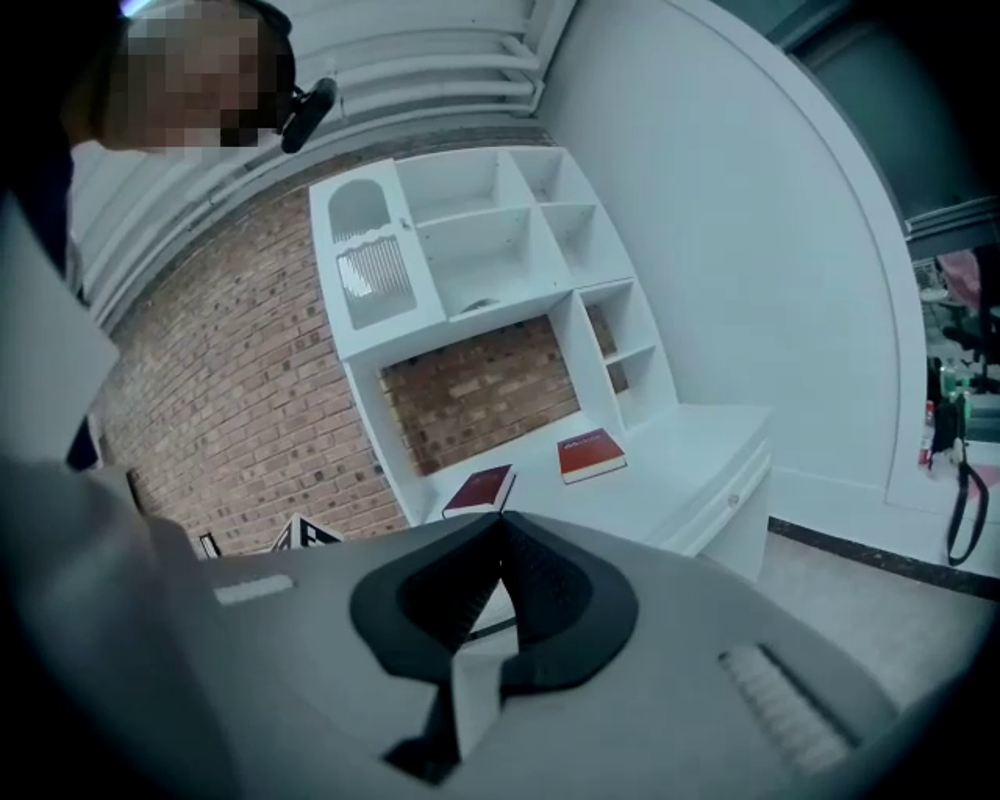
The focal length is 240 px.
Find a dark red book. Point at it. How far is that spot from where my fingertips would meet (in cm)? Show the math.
Where the fingertips would meet: at (489, 506), depth ≈ 10.7 cm
Dark red book: at (591, 453), depth ≈ 62.0 cm
Forward = object depth - fingertip depth = 62.0 - 10.7 = 51.3 cm
Right of the fingertips ≈ 24.8 cm
Down from the fingertips ≈ 10.9 cm
Straight-line distance = √(forward² + right² + down²) = √(51.3² + 24.8² + 10.9²) = 58.0 cm
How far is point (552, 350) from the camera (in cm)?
99.6
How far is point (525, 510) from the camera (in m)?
0.526
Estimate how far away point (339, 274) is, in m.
0.526
